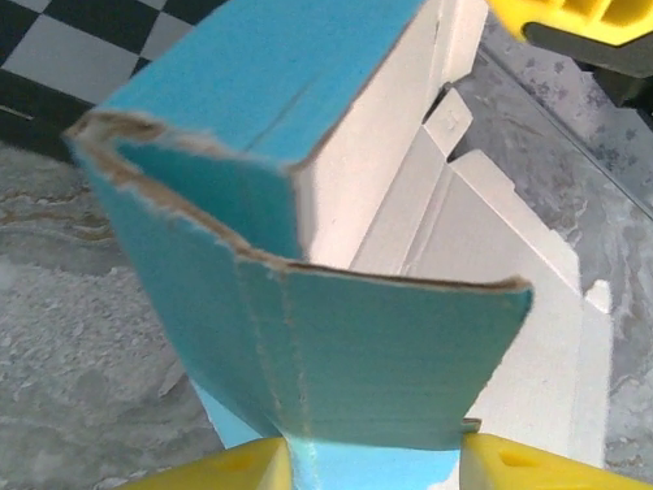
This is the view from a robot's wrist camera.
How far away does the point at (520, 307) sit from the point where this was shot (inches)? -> Approx. 2.2 inches.
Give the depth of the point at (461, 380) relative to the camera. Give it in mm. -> Approx. 69 millimeters.
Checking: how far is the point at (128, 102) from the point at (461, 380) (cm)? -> Approx. 5.7 centimeters.
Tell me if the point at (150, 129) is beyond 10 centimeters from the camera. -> No.
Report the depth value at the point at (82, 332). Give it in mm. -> Approx. 200 millimeters.
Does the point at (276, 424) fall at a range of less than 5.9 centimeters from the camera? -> No.
